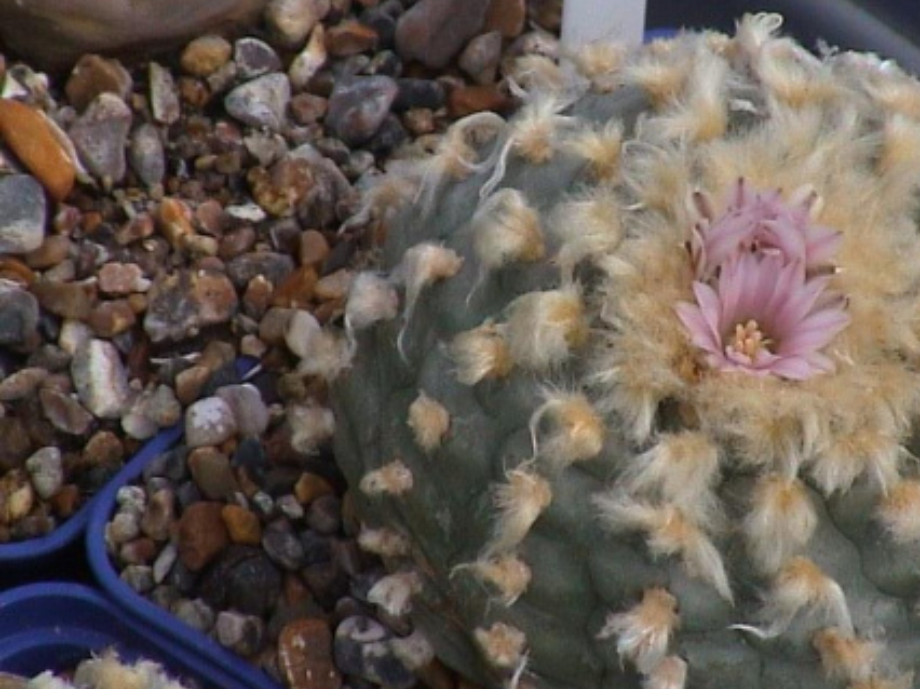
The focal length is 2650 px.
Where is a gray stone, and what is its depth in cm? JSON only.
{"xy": [445, 18], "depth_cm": 34.4}
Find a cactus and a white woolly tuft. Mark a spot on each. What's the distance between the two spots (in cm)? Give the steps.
Cactus: pixel (724, 404), depth ≈ 24.5 cm
White woolly tuft: pixel (668, 536), depth ≈ 24.2 cm
Difference across the image ≈ 1.3 cm
Depth difference = 24.5 − 24.2 = 0.3 cm
Distance = √(difference across the image² + depth difference²) = √(1.3² + 0.3²) = 1.3 cm
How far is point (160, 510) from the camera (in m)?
0.303
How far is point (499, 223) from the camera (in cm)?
25.5
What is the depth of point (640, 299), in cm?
24.8
